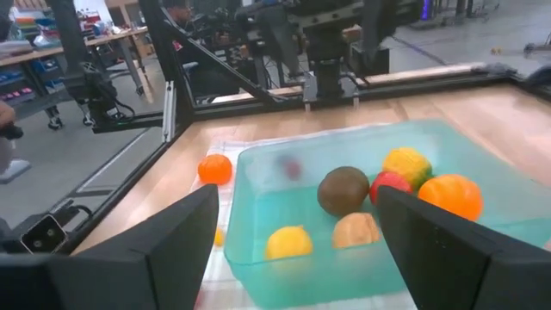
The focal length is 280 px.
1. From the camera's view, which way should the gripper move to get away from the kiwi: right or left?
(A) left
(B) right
A
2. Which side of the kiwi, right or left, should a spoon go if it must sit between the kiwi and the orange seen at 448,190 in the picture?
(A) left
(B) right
B
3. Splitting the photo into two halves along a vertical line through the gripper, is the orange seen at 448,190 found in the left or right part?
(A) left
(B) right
B
